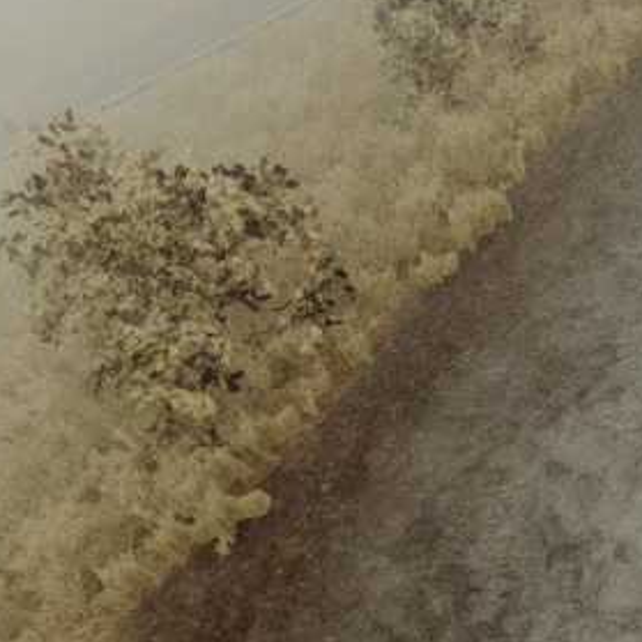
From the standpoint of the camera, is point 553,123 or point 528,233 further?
point 553,123

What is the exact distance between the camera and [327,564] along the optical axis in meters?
5.23

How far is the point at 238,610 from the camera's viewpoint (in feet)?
17.4

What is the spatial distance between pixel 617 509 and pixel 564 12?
7.74 m

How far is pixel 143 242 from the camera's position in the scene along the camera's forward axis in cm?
604

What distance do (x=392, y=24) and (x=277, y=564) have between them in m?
6.44

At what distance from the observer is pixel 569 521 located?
4516 mm

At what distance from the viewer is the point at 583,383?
5436mm

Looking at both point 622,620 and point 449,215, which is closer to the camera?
point 622,620

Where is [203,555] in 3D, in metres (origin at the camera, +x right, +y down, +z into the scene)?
(-0.93, 1.91, 5.95)

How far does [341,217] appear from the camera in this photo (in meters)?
8.47

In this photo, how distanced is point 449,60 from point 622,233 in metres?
3.73

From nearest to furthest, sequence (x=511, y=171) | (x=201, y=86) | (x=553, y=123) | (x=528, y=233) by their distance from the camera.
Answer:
(x=528, y=233), (x=511, y=171), (x=553, y=123), (x=201, y=86)

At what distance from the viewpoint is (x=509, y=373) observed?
5.91m

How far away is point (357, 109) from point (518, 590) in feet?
27.7

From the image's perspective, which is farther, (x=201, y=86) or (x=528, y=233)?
(x=201, y=86)

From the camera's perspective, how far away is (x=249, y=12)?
1954 cm

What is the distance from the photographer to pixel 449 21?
10.3 metres

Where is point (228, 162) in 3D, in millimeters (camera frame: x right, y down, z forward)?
(-1251, -2252, 12116)

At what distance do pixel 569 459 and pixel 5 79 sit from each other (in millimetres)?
28204

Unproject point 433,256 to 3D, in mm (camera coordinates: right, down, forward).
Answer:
(1213, -636, 7842)

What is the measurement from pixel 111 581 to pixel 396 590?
2.44 meters

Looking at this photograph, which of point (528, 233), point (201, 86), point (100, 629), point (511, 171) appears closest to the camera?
point (100, 629)
